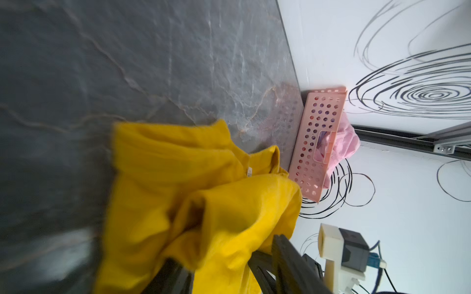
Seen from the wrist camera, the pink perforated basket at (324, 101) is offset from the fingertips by 21.0 centimetres right.
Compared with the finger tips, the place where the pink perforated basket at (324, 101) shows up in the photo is higher.
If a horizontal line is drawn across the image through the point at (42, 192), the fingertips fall below it.
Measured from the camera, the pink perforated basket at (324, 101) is 38.3 centimetres away.
